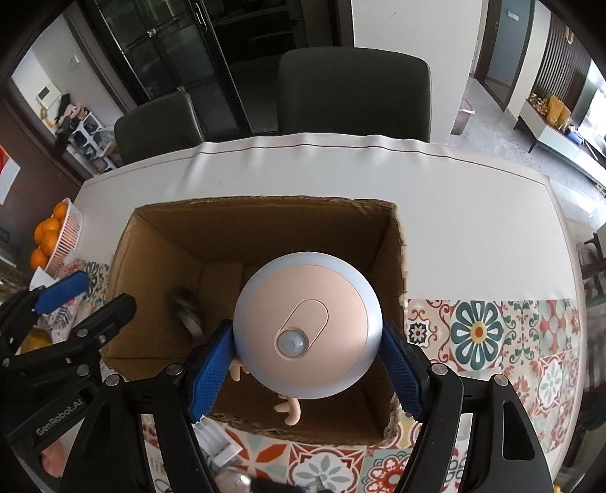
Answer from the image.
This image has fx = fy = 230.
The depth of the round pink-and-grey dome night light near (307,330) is 9.2 cm.
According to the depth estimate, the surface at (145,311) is 20.0 cm from the camera.
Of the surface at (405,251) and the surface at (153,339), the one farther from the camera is the surface at (153,339).
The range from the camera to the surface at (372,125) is 48.7 cm.
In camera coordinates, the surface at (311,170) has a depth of 36.7 cm.
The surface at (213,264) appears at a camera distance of 30.1 cm.
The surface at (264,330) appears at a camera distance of 9.4 cm.
